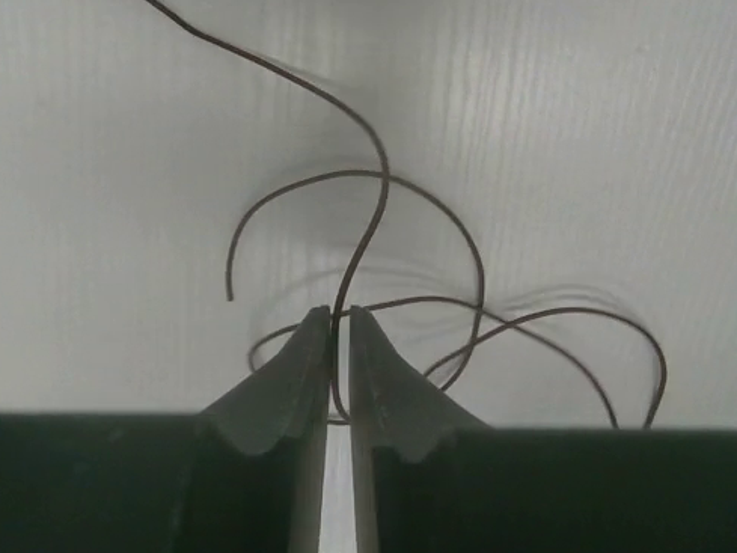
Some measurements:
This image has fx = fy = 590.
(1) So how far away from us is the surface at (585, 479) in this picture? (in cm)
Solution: 3.3 cm
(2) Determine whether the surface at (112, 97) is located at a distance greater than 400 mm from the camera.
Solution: Nope
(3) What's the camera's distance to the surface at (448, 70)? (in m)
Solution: 0.193 m
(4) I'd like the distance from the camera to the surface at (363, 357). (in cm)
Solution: 10.7 cm
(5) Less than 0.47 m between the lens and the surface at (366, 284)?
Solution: Yep
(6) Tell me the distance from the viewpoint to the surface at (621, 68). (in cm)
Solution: 19.4 cm
